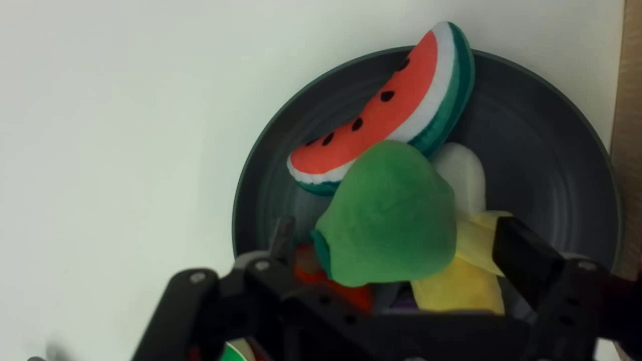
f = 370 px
the surface at 336,199 depth estimate (m) = 0.186
the plate located at 546,140 depth (m) = 0.240
estimated depth of the green plush toy located at 388,215 (m) = 0.160
the surface at 177,21 depth value (m) = 0.270
